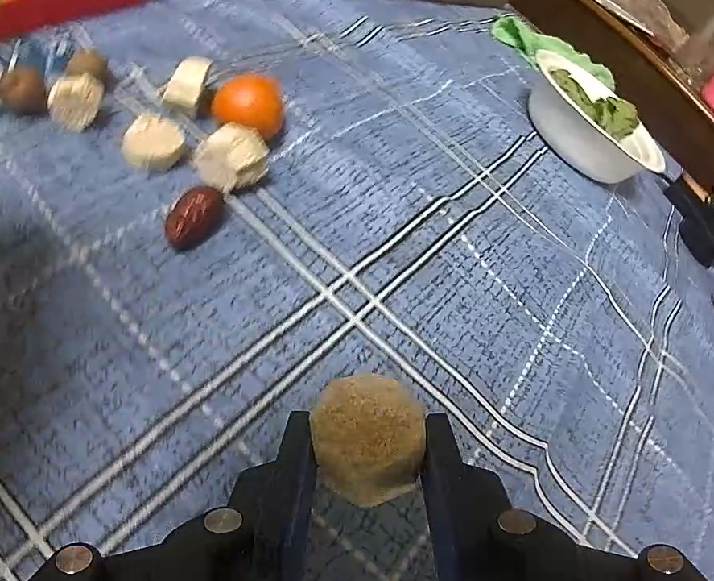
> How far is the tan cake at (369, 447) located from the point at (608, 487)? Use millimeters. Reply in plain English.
Between the tan cake at (369, 447) and the point at (608, 487), the distance is 166 mm.
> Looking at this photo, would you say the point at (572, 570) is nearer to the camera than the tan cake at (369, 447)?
Yep
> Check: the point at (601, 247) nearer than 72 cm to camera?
Yep
